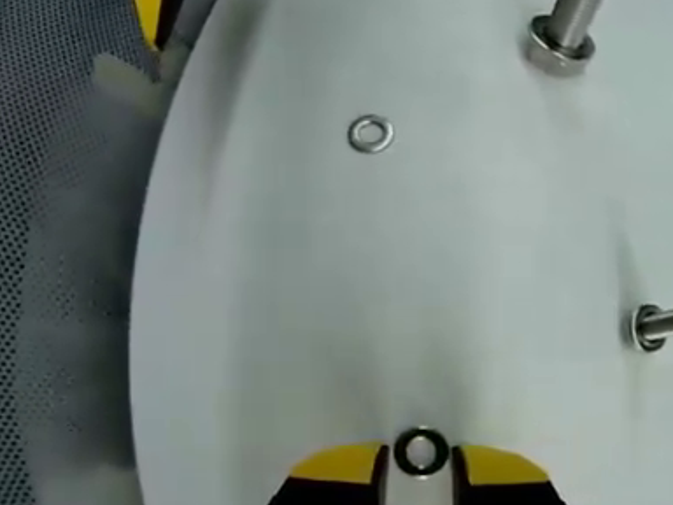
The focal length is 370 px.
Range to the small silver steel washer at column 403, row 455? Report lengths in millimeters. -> About 115 millimeters.
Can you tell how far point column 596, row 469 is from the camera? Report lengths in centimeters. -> About 9.8 centimeters.
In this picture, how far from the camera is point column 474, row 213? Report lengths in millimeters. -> About 136 millimeters.
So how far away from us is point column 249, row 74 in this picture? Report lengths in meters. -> About 0.181 meters.
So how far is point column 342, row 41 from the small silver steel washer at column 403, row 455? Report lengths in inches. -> About 7.7 inches.
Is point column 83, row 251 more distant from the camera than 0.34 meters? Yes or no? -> No.
